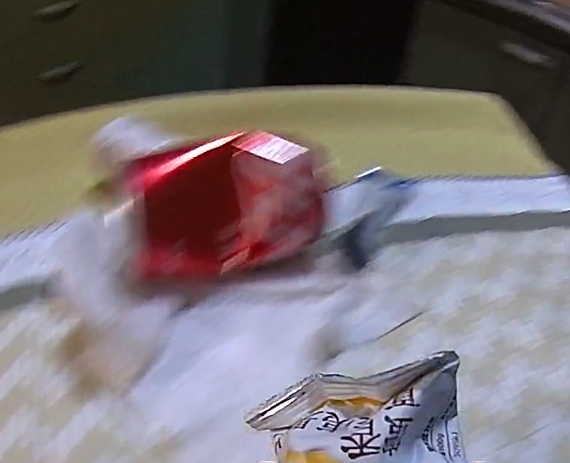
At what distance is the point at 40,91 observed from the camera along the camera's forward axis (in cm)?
152.4

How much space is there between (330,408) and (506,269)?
9.45 inches

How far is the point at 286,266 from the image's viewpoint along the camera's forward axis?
288mm

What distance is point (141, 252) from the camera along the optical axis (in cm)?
24.0

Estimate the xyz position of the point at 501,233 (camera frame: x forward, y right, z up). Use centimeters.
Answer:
(33.8, 15.1, 0.3)

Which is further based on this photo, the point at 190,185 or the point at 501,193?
the point at 501,193

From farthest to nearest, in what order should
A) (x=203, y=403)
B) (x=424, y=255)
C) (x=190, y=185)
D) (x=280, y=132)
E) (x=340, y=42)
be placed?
(x=340, y=42) → (x=280, y=132) → (x=424, y=255) → (x=190, y=185) → (x=203, y=403)

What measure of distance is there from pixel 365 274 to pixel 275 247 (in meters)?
0.059

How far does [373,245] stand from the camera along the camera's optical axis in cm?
30.7

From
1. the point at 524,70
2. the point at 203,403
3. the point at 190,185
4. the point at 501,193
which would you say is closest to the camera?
the point at 203,403

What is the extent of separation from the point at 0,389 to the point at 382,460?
0.203m

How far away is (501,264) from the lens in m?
0.308

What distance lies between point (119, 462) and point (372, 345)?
0.134 m

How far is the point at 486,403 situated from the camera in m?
0.219

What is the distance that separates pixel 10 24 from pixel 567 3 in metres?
1.622

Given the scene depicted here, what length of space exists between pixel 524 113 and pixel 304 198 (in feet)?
2.811

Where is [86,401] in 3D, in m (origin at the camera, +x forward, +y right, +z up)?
(0.212, -0.093, -0.072)

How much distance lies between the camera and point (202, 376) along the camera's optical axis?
0.226 metres

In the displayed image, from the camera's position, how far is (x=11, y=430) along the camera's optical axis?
0.196 metres

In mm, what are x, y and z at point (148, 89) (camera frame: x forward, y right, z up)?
(1763, -500, 529)

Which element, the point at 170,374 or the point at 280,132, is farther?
the point at 280,132

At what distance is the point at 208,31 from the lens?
1757mm

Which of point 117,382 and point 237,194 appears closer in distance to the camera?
point 117,382
